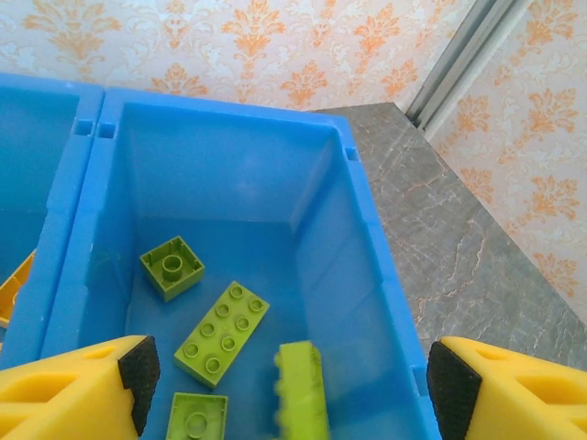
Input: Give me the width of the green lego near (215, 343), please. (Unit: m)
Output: 0.030 metres.
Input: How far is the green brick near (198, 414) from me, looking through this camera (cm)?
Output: 20.6 centimetres.
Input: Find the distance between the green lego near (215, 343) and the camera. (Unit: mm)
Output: 226 millimetres.
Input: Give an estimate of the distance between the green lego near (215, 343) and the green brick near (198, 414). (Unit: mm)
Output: 41 millimetres.
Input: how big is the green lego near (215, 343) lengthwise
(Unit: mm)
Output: 64 millimetres.
